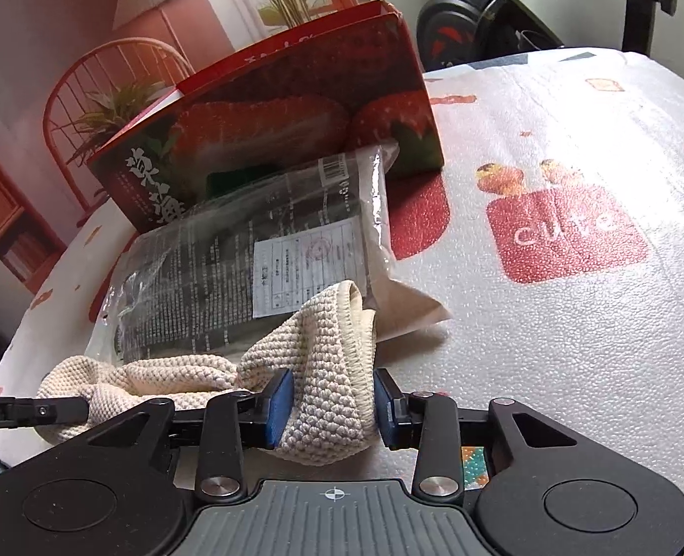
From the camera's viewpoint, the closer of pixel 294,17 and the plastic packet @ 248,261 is the plastic packet @ 248,261.
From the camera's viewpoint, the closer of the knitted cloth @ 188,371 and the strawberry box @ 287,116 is the knitted cloth.
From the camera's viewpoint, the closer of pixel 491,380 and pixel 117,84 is pixel 491,380.
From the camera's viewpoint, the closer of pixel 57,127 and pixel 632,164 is pixel 632,164.
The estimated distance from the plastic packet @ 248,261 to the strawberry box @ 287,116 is 11 cm.
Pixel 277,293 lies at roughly 22 cm from the camera.
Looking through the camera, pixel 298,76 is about 23 cm away.
